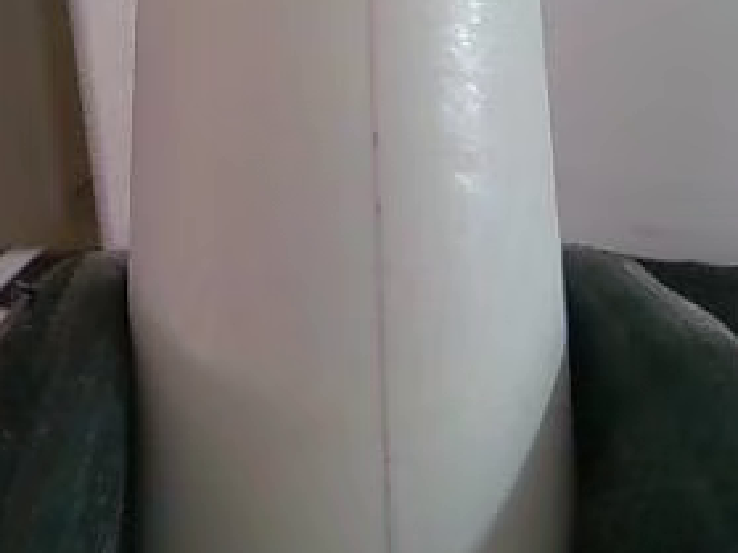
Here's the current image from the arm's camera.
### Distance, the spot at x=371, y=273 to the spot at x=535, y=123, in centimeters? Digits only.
1.8

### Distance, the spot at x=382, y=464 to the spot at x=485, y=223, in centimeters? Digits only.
1.7

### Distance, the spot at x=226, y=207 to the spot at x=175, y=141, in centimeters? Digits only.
0.7

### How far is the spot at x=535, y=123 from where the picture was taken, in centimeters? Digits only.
7.9

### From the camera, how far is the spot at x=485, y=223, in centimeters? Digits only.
7.3

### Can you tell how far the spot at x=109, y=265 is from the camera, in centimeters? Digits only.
8.2

